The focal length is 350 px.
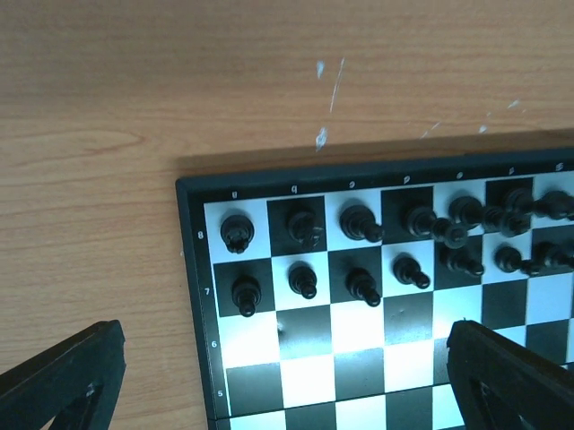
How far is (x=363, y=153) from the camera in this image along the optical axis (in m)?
0.21

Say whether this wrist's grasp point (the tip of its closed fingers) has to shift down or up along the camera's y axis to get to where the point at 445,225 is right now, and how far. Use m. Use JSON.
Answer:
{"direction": "up", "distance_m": 0.030}

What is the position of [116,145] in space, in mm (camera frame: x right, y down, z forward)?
(-91, -39, 188)

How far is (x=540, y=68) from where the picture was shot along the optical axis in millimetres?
210

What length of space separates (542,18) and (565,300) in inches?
6.84

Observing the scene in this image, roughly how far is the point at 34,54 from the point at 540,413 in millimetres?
238

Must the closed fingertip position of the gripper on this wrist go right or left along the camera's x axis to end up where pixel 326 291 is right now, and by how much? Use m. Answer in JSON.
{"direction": "right", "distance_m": 0.023}

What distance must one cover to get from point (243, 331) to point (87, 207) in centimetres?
11.0

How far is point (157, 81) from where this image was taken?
18.6 cm

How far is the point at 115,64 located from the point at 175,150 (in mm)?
52

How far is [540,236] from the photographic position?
21.1 cm

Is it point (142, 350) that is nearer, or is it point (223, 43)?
point (223, 43)

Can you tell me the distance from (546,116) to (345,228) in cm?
15.0

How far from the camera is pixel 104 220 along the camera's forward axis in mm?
194

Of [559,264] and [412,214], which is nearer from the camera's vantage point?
[412,214]

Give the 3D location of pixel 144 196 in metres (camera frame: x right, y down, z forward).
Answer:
(-0.077, -0.011, 0.195)

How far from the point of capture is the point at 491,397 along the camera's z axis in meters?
0.08

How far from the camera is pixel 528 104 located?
213 mm

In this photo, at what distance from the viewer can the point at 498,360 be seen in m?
0.07

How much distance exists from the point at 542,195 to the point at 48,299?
294mm

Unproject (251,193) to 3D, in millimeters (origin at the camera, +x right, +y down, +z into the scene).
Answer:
(-17, -13, 185)

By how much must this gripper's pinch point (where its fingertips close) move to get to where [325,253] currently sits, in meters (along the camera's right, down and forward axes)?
(0.022, -0.014, 0.101)

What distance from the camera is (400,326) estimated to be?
209mm

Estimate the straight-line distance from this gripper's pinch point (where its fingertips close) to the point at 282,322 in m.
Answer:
0.11

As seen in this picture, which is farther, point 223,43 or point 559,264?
point 559,264
